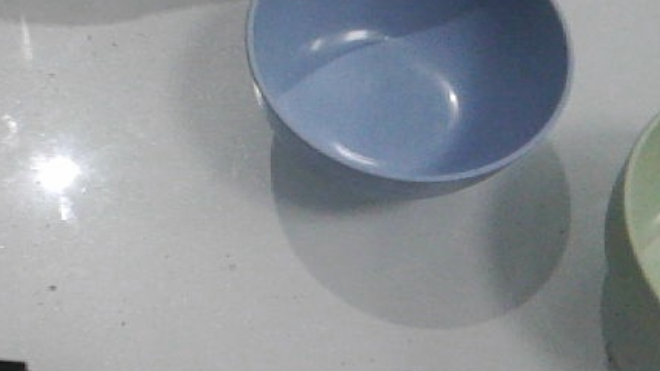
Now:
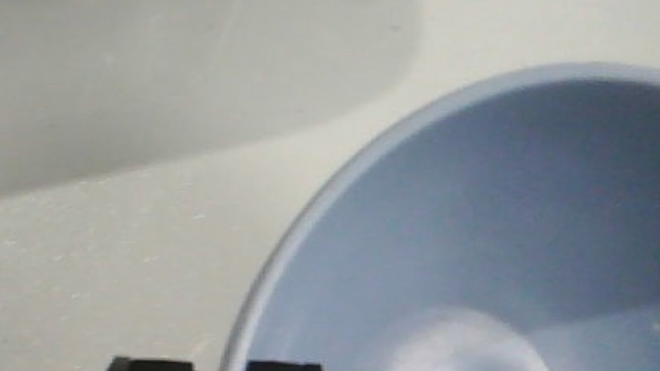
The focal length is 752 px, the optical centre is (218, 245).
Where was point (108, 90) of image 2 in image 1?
out of view
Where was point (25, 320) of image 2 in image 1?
[191, 82]
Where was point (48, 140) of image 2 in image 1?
out of view
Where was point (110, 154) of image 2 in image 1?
out of view
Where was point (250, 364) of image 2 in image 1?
on the gripper
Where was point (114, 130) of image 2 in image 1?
out of view
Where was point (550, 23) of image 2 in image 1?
out of view
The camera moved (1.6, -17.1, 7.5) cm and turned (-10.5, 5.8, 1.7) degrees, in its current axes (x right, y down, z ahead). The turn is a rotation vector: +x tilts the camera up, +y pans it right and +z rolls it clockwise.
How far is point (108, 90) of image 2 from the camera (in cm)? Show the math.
Match in image 1: out of view, so can't triangulate
Estimated depth ~ 29.2 cm
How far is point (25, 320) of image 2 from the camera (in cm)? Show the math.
Match in image 1: (191, 82)
Lens distortion: small
Corrected for the turn = (191, 82) rotated by (10.5, -5.8, -1.7) degrees = (103, -70)
Parallax in y = -70 - 320 = -390 px
Pixels from centre = -70 - 245 = -315 px
Depth = (focal length * move down - pixels from centre * move ahead) / parallax = (752 * (-17.1) - (-315) * 7.5) / (-390) = (-12859.2 - (-2362.5)) / (-390) = -10496.7 / (-390) = 26.9 cm
